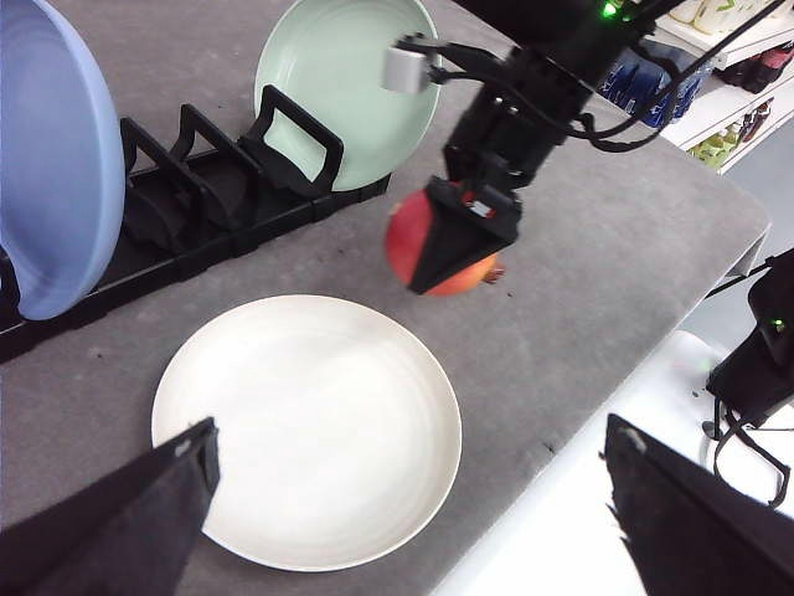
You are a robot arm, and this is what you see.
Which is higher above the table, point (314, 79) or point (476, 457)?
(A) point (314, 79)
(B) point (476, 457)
A
